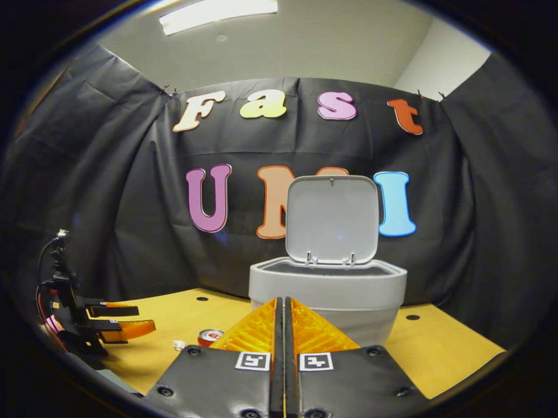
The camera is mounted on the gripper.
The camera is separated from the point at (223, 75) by 52.1 inches.
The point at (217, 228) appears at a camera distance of 29.1 inches.
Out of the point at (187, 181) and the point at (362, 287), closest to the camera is the point at (362, 287).
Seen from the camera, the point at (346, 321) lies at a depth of 6.8 inches.
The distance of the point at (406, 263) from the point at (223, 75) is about 81.6 inches.
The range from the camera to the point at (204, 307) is 24.7 inches.
